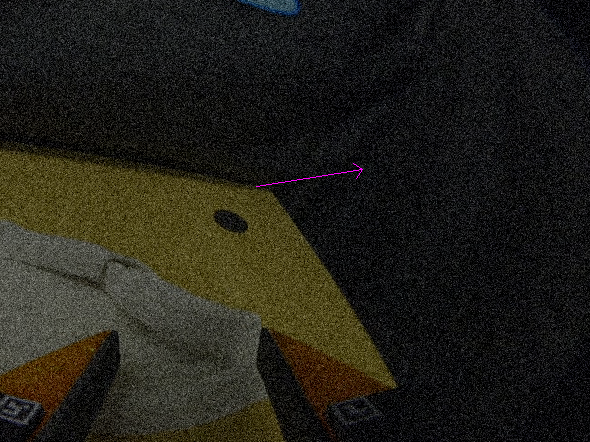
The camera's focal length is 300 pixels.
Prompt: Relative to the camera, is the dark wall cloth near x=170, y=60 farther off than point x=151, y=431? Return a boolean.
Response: true

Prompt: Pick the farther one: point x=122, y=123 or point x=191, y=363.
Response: point x=122, y=123

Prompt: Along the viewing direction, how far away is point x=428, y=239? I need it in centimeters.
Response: 64.0

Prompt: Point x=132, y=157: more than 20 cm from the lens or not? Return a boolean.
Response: true

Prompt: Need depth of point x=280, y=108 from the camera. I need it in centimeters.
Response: 50.6

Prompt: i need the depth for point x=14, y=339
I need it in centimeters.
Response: 11.6

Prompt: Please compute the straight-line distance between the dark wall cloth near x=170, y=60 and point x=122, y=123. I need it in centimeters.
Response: 14.0

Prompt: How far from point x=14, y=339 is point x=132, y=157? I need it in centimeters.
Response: 40.4

